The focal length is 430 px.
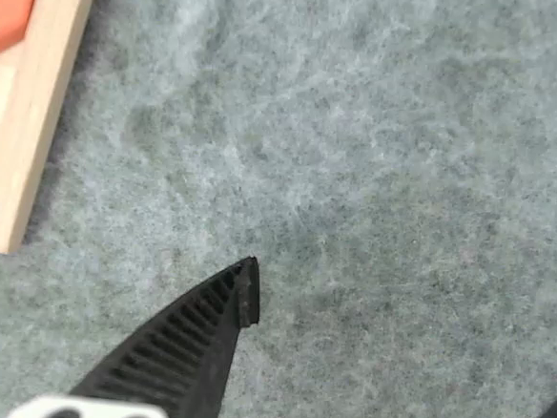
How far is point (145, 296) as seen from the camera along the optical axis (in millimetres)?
132

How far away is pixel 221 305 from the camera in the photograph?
0.108 meters

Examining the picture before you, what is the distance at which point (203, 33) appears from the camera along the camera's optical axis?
12.4 cm

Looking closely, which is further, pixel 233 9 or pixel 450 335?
pixel 450 335

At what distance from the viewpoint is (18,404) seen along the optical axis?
0.428ft

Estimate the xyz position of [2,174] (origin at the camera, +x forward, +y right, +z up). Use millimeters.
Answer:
(117, -74, 9)

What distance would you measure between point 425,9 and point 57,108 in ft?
0.366

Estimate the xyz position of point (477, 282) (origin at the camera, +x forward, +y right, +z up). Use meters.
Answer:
(0.145, 0.067, -0.025)

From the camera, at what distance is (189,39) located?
124 mm

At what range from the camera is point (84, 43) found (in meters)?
0.121

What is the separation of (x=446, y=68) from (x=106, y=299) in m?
0.126

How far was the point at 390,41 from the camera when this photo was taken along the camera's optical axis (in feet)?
0.430

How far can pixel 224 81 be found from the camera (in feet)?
0.414

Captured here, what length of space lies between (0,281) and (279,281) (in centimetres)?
8.1

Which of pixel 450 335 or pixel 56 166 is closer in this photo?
pixel 56 166

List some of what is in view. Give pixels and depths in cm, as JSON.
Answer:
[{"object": "tray", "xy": [29, 145], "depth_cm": 11.7}]

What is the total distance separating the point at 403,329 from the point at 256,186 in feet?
0.227

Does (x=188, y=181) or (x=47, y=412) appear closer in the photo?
(x=47, y=412)
